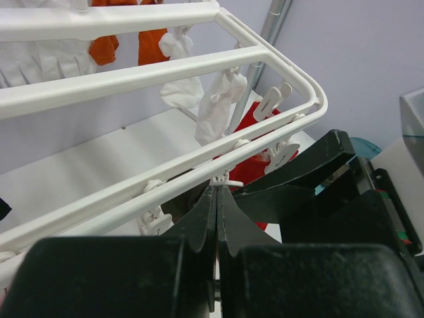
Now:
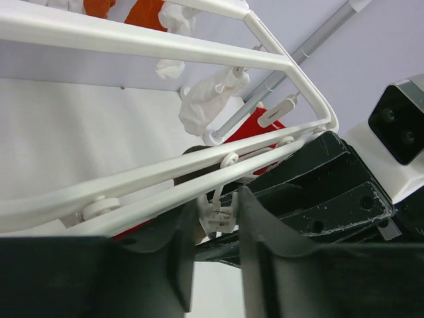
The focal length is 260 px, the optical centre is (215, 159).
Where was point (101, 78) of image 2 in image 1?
[99, 129]
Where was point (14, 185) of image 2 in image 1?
hidden
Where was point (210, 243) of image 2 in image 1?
moved
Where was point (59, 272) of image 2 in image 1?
on the gripper
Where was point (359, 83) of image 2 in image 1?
[357, 11]
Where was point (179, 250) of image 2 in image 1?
on the gripper
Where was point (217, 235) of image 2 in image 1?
moved
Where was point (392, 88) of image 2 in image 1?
moved
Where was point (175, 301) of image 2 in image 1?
on the gripper
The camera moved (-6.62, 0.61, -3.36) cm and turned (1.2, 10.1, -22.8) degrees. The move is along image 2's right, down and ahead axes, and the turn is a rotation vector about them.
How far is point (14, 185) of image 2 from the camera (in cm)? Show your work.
In image 1: hidden, so can't triangulate
Depth ≈ 42.8 cm
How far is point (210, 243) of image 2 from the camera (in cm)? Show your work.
In image 1: it moved, so can't triangulate
Depth ≈ 15.9 cm
